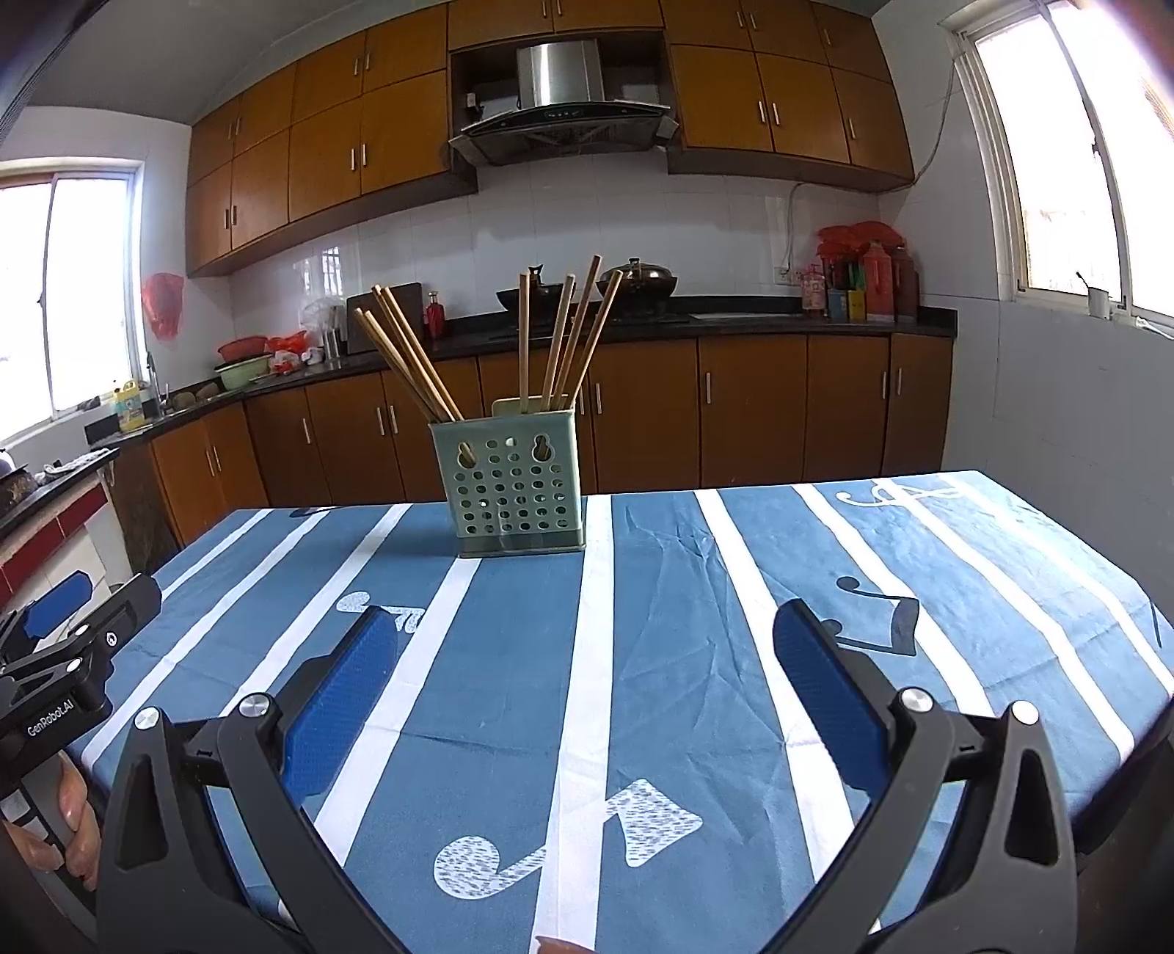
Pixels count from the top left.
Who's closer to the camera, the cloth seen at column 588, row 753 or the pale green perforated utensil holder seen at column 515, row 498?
The cloth.
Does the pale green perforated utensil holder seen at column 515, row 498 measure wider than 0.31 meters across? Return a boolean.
False
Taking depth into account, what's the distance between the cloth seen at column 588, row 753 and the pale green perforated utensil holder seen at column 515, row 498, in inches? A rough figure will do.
About 10 inches.
